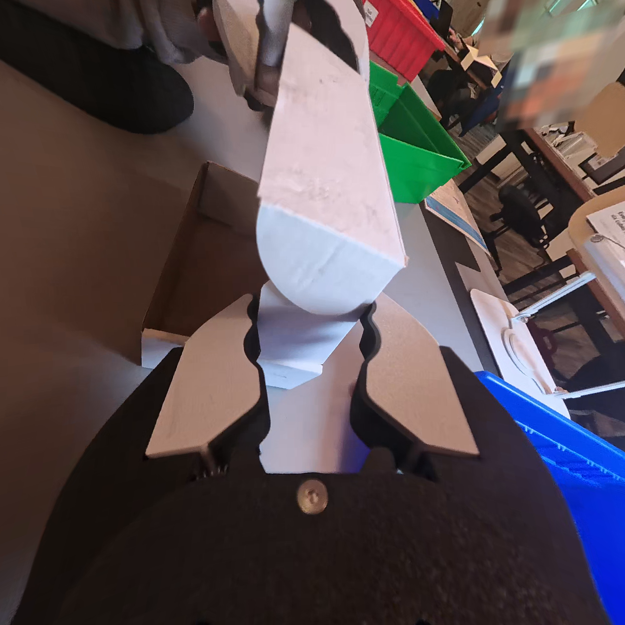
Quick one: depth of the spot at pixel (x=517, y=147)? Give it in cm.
168.7 centimetres
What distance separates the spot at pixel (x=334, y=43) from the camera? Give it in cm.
17.8 centimetres
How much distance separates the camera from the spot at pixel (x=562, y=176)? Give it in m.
1.395 metres
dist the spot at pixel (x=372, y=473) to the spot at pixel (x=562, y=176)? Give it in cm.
202.5 centimetres
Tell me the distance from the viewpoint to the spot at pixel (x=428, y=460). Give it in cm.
6.0 centimetres
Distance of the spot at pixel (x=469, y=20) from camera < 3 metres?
No
